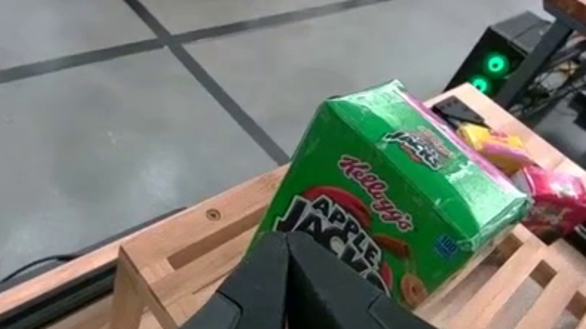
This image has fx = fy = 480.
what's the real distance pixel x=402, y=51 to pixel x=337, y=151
About 273.2 cm
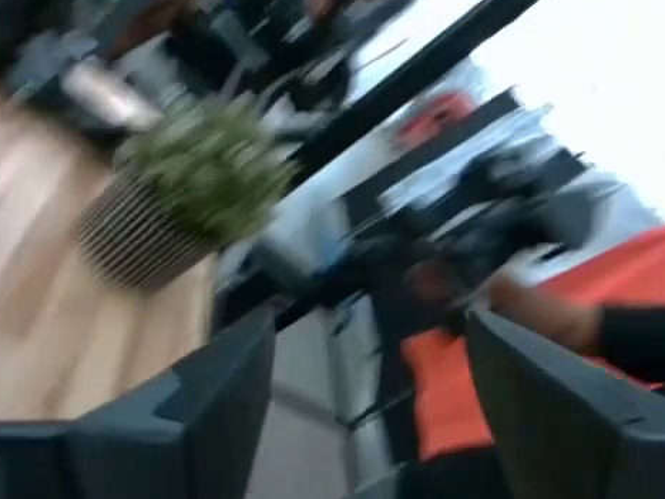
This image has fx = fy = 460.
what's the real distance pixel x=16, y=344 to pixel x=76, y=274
About 10.8 cm
